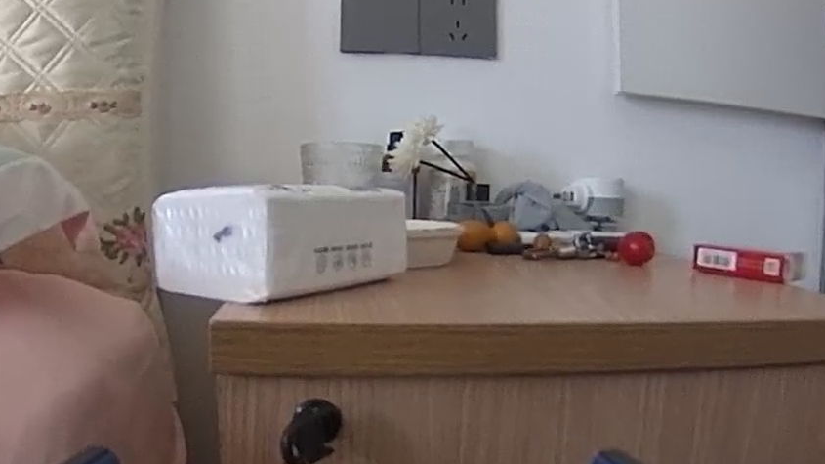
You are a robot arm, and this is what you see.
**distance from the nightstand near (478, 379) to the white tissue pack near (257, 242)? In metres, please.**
About 0.127 m

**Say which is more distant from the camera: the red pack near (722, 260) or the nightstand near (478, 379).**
The red pack

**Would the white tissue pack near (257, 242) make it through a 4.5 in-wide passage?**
Yes

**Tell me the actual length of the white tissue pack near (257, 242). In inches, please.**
About 6.1 in

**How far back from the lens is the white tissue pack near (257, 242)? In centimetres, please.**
About 35.5 cm

